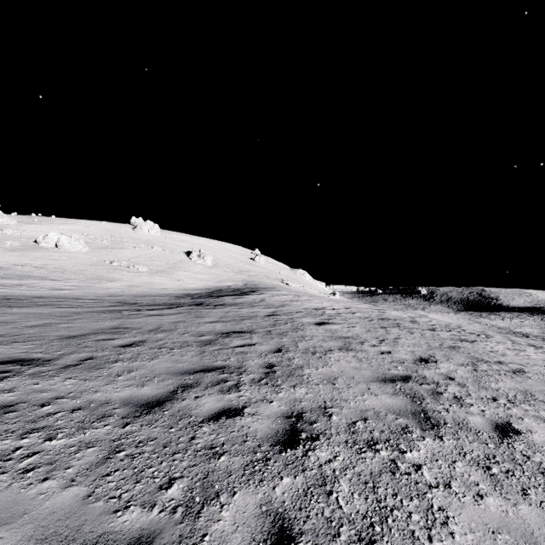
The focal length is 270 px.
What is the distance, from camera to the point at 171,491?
2.46m

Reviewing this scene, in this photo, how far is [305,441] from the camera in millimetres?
3338

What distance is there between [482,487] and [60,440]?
15.0ft

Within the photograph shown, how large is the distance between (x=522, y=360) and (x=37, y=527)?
12.4 metres

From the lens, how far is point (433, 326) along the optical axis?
1570 centimetres

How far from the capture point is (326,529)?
2166 mm

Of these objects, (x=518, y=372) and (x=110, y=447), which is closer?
(x=110, y=447)

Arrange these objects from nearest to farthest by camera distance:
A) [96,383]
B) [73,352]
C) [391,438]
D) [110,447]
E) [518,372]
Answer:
[110,447], [391,438], [96,383], [73,352], [518,372]

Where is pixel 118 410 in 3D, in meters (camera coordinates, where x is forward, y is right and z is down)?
(3.89, -2.20, 1.98)

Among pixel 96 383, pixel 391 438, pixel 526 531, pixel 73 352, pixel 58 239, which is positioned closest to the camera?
pixel 526 531

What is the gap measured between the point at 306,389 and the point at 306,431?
1.40 metres

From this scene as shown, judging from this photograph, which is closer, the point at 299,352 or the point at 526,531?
the point at 526,531

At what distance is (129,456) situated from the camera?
291cm

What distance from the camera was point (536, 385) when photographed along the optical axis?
636 cm

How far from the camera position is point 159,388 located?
472cm

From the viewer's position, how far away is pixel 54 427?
11.1ft

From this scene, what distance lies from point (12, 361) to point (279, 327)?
26.2 ft

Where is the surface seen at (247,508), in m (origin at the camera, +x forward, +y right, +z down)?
(2.31, -0.21, 2.01)

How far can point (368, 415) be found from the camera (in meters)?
4.10

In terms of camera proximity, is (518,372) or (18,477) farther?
(518,372)

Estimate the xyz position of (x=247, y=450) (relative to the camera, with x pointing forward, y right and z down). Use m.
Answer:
(3.10, -0.29, 2.03)

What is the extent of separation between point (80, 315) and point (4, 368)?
7896 mm

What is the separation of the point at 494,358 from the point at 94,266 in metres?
46.0
